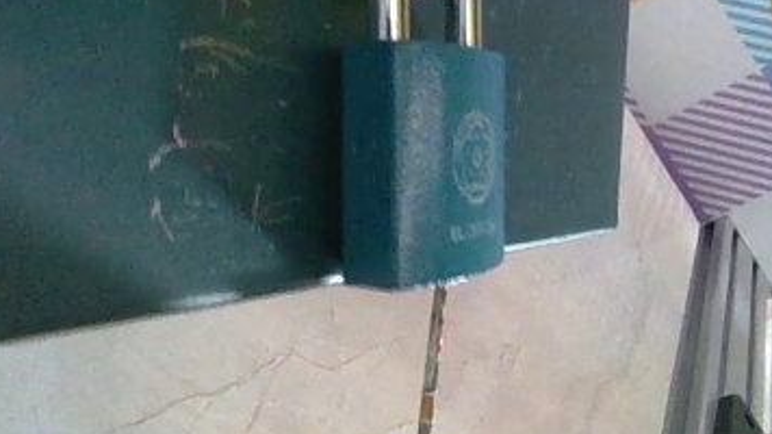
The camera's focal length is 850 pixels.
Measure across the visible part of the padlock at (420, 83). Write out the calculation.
True size ≈ 1.7 cm
Endpoints: (343, 83), (504, 83)
Apparent size = 504 - 343 = 161 px
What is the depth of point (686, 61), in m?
0.631
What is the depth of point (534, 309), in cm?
35.3
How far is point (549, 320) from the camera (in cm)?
36.0
